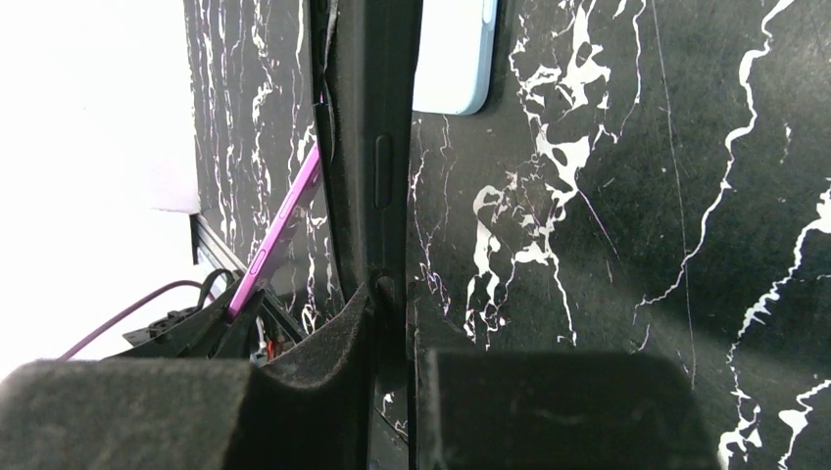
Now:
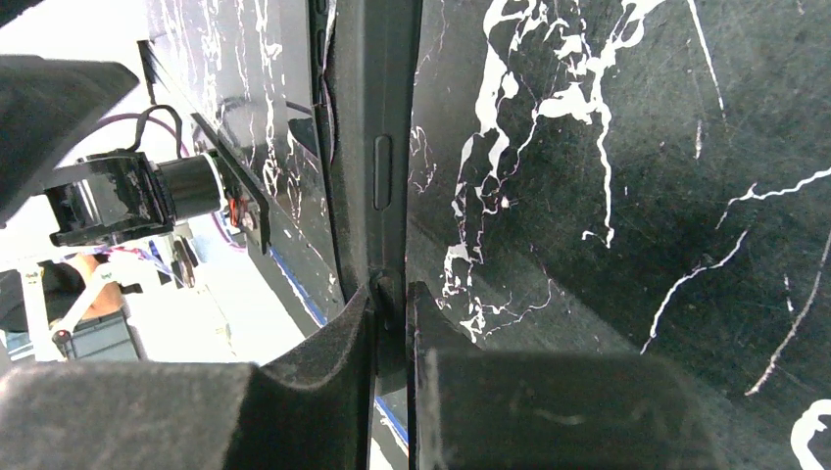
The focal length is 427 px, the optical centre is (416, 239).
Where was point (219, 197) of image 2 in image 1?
[259, 340]
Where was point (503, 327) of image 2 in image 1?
hidden
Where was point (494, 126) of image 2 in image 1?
[488, 270]
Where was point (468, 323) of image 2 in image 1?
hidden
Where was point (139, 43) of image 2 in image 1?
[191, 217]
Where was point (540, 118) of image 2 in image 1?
[517, 263]
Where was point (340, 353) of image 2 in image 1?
on the gripper
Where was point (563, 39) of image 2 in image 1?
[523, 216]
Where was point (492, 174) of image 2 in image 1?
[490, 302]
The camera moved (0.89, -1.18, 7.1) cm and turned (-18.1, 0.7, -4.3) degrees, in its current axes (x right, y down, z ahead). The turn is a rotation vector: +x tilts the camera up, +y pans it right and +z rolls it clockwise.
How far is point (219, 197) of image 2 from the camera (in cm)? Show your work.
In image 1: (259, 340)
Lens distortion: small
Without the rotation = (259, 340) rotated by (18.1, -0.7, 4.3) degrees = (254, 191)
Shift in x = 254 - 219 = 35 px
Pixels from centre = 254 - 416 = -162 px
Depth = (focal length · move right - pixels from centre · move ahead) / shift = (427 · 0.89 - (-162) · 7.1) / 35 = (380.03 - (-1150.2)) / 35 = 1530.23 / 35 = 43.7 cm
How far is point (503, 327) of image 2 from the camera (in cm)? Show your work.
In image 1: hidden, so can't triangulate
Estimated depth ≈ 18.9 cm
